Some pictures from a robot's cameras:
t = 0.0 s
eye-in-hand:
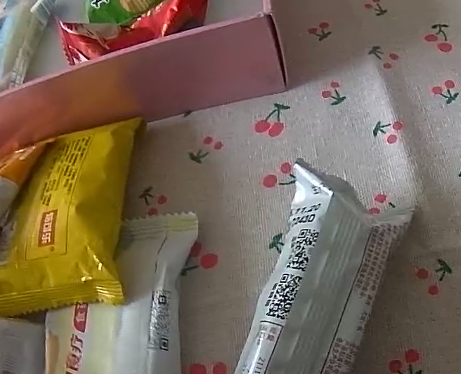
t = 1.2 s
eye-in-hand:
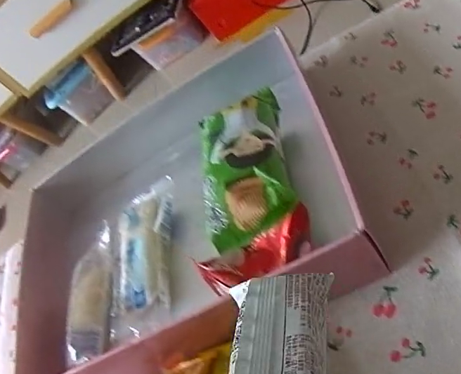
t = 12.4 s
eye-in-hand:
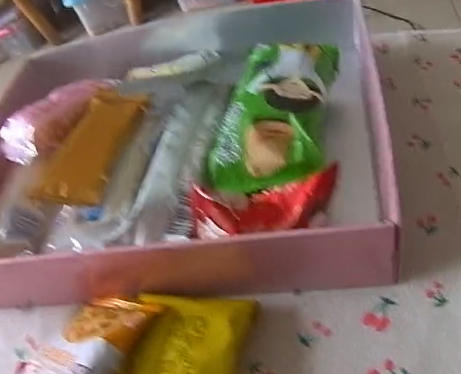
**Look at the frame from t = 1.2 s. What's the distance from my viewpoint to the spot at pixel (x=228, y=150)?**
Roughly 31cm.

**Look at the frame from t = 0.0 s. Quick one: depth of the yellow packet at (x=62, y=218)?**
Somewhere near 18cm.

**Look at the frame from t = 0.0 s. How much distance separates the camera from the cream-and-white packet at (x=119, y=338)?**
Looks like 17cm.

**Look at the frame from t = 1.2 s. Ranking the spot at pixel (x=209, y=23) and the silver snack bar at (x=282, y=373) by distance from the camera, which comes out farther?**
The spot at pixel (x=209, y=23) is more distant.

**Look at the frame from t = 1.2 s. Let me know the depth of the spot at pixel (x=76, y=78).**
About 121cm from the camera.

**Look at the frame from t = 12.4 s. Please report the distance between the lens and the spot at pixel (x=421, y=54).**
33cm or so.

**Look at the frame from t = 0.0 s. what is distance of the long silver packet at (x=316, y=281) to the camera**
Roughly 15cm.

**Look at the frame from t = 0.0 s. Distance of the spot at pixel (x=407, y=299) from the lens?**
Roughly 16cm from the viewpoint.

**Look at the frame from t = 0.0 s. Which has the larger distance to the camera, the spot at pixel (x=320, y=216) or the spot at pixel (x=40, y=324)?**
That would be the spot at pixel (x=40, y=324).

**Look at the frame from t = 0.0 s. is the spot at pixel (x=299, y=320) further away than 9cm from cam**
Yep

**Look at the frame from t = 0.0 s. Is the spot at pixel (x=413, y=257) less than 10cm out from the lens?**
Nope

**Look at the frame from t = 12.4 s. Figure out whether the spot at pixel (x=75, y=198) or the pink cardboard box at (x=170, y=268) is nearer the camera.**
The pink cardboard box at (x=170, y=268), by the look of it.

